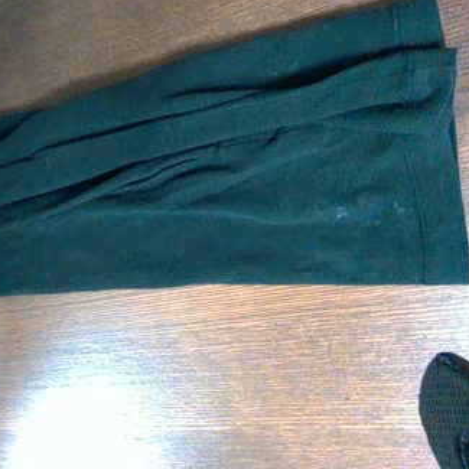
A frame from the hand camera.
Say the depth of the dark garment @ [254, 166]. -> About 29.7 cm
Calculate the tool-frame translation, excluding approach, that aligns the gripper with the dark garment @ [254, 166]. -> Right 3.1 cm, down 2.9 cm
